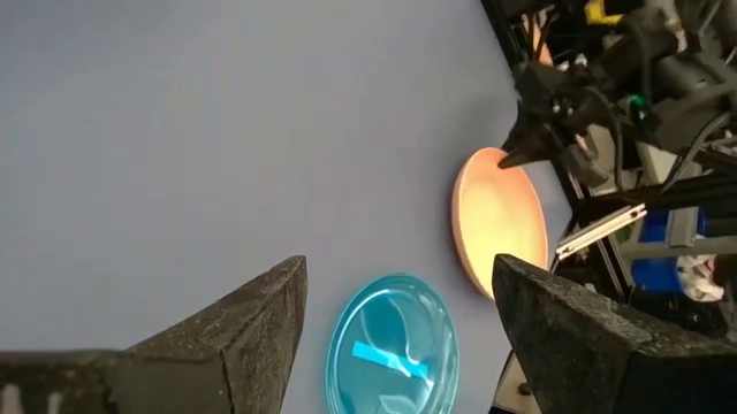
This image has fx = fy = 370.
forward reach from fingertips to the teal plate located at (x=393, y=355) ... 17 cm
the orange plate located at (x=498, y=217) left or right of hand ... right
the teal plate located at (x=393, y=355) vertical misalignment, end effector frame ... down 18 cm
